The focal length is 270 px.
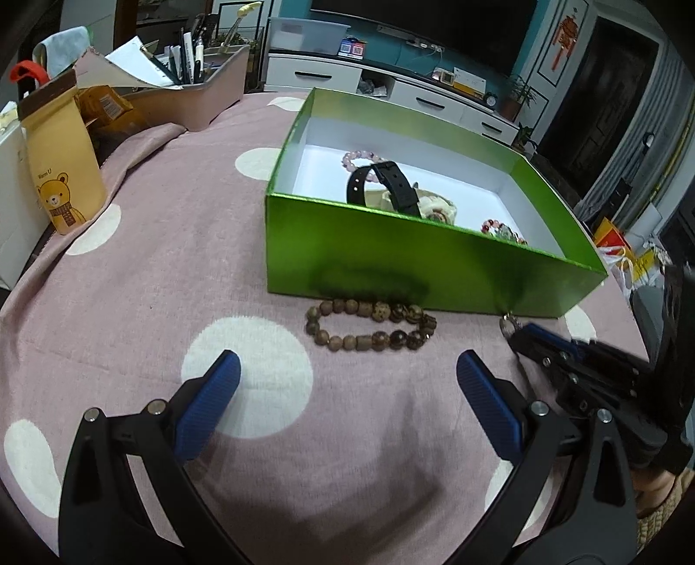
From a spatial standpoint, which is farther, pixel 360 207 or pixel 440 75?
pixel 440 75

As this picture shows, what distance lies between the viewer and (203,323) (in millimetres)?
137

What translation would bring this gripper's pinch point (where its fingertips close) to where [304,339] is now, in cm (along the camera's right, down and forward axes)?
(-2.4, 0.1, 1.7)

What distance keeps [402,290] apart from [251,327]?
91mm

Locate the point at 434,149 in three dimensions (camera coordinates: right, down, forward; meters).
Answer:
(0.104, -0.150, 0.281)

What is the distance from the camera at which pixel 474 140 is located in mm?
266

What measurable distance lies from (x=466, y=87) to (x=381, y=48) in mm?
771

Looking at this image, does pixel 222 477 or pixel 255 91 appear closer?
pixel 222 477

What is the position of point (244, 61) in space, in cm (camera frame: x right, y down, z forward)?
(-16.5, -34.4, 30.1)

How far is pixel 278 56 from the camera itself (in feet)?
3.885

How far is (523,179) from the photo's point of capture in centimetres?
27.2

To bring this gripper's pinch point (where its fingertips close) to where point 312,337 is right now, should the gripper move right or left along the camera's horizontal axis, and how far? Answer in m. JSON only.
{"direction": "left", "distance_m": 0.020}

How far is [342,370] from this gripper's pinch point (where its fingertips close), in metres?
0.020

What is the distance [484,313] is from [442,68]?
2247 mm

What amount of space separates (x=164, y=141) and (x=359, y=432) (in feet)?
1.124

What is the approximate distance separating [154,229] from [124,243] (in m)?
0.029

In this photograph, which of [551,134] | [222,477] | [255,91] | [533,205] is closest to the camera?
[222,477]

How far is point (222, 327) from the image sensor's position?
0.138m

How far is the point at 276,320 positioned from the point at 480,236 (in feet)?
0.394

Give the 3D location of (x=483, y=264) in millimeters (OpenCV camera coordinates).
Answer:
(77, -7, 137)

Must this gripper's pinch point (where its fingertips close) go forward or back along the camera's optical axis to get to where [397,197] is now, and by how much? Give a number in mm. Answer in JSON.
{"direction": "forward", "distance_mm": 23}

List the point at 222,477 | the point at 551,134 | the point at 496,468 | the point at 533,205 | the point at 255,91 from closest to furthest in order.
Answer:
the point at 222,477
the point at 496,468
the point at 533,205
the point at 255,91
the point at 551,134

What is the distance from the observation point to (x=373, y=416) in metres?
0.128

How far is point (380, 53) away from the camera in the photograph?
1.467 metres

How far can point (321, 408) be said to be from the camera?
4.93 inches

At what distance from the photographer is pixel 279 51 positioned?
1.177 meters

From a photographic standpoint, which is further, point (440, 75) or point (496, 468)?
point (440, 75)
